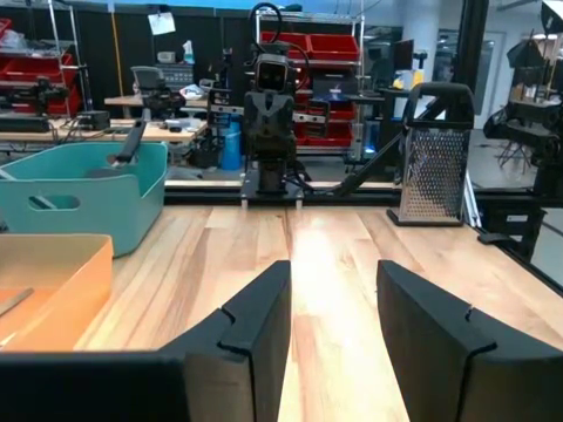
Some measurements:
- depth of the spot at (479, 264): 0.53 m.
- range to the spot at (313, 87): 4.28 m.
- the spot at (153, 290)/the spot at (242, 47) farther from lens: The spot at (242, 47).
- far object the spot at (494, 280) vs the spot at (33, 70): The spot at (33, 70).
- real distance the spot at (494, 280) to the spot at (153, 290): 0.43 m.
- the spot at (341, 48) distance from lens: 4.25 m.
